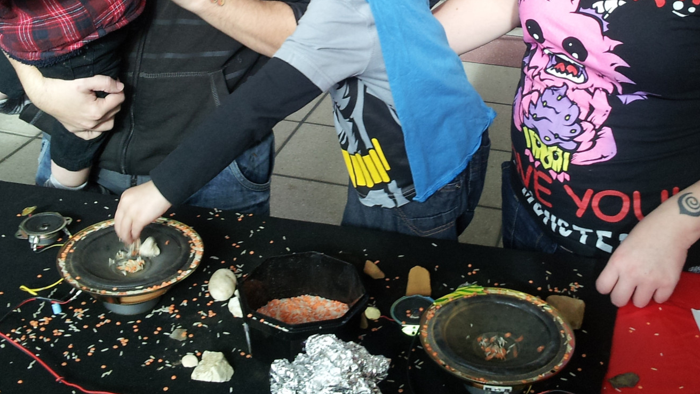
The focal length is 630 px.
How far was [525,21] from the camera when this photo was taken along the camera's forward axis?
1.10 metres

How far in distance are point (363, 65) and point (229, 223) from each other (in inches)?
14.8

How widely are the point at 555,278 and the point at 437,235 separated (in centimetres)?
32

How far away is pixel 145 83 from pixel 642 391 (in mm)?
1019

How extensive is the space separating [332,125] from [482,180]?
5.15ft

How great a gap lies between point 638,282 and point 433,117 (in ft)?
1.48

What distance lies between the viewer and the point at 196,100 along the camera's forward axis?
128cm

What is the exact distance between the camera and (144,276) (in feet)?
3.16

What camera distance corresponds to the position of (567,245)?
1.13 meters

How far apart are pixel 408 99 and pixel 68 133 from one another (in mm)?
677

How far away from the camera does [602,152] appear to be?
1.05 meters

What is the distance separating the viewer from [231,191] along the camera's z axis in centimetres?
139

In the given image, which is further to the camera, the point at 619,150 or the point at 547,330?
the point at 619,150

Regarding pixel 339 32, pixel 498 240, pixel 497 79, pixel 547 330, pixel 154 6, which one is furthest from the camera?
pixel 497 79

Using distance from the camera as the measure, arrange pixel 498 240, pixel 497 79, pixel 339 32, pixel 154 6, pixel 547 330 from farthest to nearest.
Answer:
pixel 497 79 → pixel 498 240 → pixel 154 6 → pixel 339 32 → pixel 547 330

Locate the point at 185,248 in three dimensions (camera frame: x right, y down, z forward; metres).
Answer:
(-0.27, 0.08, 1.01)

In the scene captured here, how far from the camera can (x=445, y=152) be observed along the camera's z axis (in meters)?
1.25

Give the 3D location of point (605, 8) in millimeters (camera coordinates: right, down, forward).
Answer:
(392, -289, 982)

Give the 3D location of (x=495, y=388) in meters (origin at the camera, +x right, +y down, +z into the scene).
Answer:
(0.18, 0.23, 0.77)

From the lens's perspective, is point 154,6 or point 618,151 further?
point 154,6

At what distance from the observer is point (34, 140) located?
108 inches

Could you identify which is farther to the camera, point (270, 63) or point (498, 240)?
point (498, 240)

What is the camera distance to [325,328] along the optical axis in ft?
2.69
